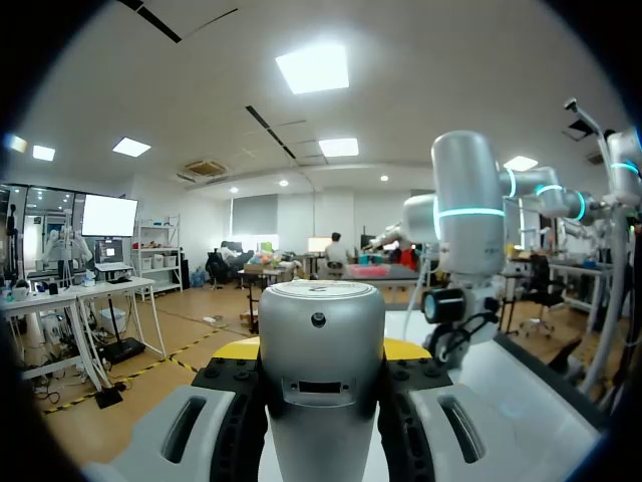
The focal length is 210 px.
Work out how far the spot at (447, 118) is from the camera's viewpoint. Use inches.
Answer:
Around 81.7 inches.
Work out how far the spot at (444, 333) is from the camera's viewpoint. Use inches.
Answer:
Around 9.1 inches.
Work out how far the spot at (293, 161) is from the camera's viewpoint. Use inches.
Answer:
Around 149.9 inches.
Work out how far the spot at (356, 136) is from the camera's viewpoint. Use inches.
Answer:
Around 112.7 inches.
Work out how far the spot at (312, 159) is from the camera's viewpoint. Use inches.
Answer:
Around 148.9 inches.
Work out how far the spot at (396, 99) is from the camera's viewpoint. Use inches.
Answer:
Around 74.6 inches.
